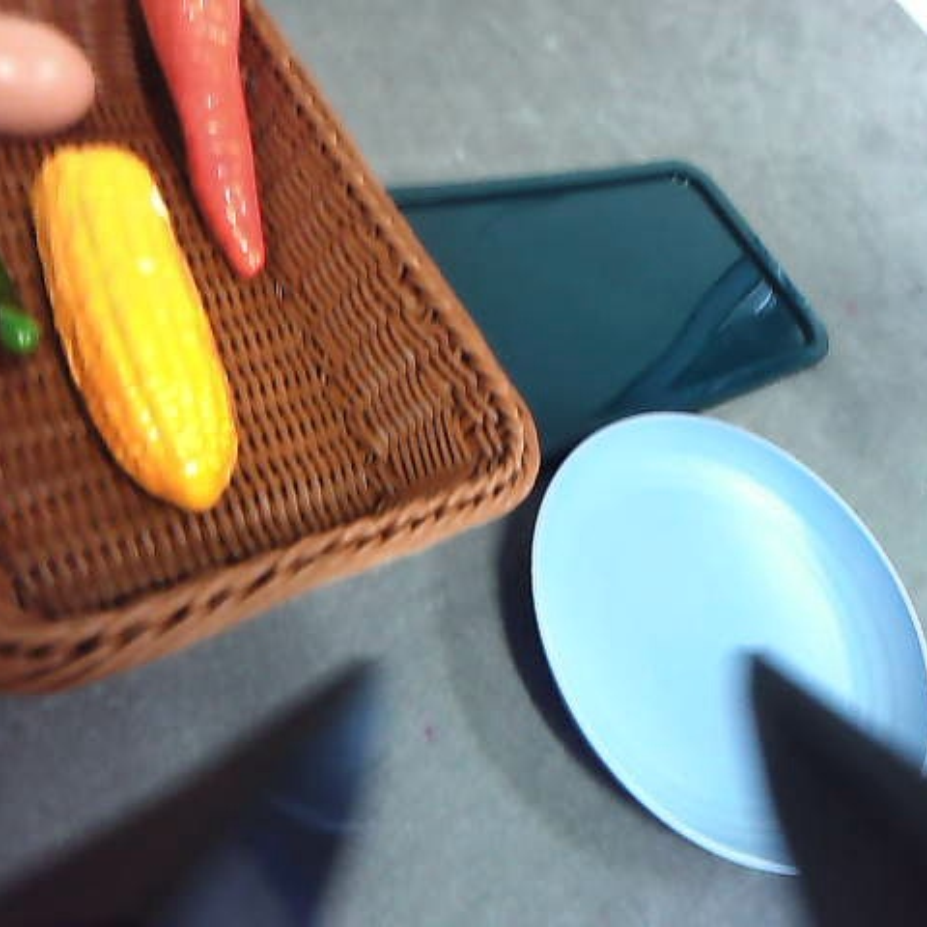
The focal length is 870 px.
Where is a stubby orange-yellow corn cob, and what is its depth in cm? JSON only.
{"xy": [134, 325], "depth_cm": 28.0}
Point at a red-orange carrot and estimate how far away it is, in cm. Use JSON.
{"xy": [211, 120], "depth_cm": 35.1}
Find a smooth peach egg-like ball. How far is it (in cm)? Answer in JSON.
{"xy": [8, 74], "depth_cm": 32.5}
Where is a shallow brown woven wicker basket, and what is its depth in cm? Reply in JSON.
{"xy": [416, 414], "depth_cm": 34.0}
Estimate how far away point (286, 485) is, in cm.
32.6
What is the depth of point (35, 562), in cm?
27.4
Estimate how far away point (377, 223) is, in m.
0.346
